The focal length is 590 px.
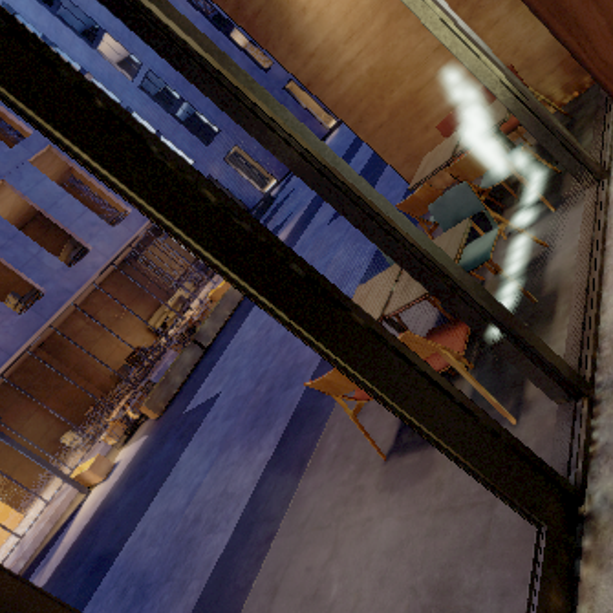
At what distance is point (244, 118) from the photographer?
8.47ft

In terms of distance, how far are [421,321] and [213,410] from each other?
6.88 meters

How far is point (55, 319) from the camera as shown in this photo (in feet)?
68.6

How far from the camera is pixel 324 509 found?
474cm

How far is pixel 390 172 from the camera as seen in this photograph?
42.1 feet

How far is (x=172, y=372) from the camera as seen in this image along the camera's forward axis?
52.2ft

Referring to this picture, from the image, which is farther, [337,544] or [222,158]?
[222,158]

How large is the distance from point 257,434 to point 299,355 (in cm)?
136

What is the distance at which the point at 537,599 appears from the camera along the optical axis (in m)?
2.41

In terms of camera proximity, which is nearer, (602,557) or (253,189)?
(602,557)

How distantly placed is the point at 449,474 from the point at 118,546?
27.5ft

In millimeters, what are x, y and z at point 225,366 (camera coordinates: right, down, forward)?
(-1609, 1168, 13189)

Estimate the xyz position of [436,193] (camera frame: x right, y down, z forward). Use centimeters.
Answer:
(117, -102, 506)

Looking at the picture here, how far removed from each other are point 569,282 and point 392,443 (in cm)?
175

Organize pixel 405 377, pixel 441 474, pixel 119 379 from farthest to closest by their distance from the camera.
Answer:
pixel 119 379, pixel 441 474, pixel 405 377

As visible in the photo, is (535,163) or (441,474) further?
(535,163)

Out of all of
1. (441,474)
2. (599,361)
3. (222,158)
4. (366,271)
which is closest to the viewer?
(599,361)

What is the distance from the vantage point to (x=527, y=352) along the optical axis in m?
2.92

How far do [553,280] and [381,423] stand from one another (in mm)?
1775

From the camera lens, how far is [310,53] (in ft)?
22.2

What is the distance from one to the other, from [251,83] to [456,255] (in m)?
1.78

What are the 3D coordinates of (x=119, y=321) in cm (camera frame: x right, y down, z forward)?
(-817, 39, 2828)

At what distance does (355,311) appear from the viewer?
2379 millimetres
